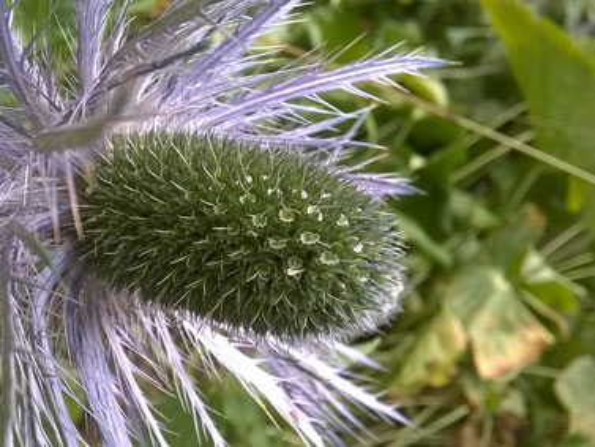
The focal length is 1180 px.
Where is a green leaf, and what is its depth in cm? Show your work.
Pixel: (496, 323)
Endpoints: (466, 270), (523, 365)
Size in pixels = sqrt((523 - 466)**2 + (365 - 270)**2) = 111 px
True size ~ 2.2 cm
Distance from the camera = focal length * true size / size in pixels = 1180 * 2.2 / 111 = 23.4 cm
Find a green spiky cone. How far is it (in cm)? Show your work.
Pixel: (242, 237)
Endpoints: (81, 193), (400, 281)
Size in pixels = sqrt((400 - 81)**2 + (281 - 193)**2) = 331 px
True size ~ 4.0 cm
Distance from the camera = focal length * true size / size in pixels = 1180 * 4.0 / 331 = 14.3 cm
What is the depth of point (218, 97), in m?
0.162
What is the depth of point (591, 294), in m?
0.262
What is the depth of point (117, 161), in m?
0.148
